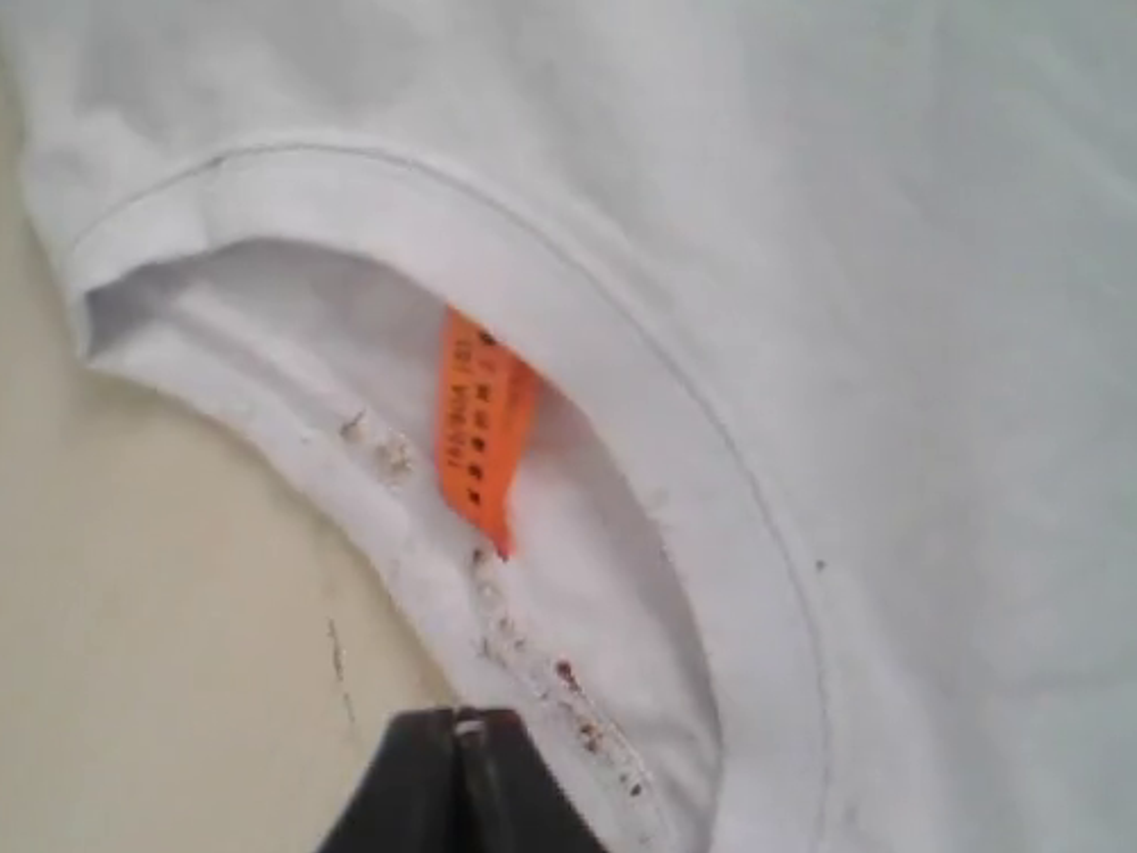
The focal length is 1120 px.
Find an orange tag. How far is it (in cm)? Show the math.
Location: (487, 419)
Edge pixels: (436, 429), (529, 437)
Size in the image = sqrt((529 - 436)**2 + (437 - 429)**2) = 93 px
True size ~ 1.8 cm
Depth = focal length * true size / size in the image = 1120 * 1.8 / 93 = 21.7 cm
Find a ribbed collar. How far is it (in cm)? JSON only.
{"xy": [676, 456], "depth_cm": 18.7}
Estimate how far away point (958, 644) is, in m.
0.172
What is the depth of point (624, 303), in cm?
18.7
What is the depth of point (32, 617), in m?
0.297
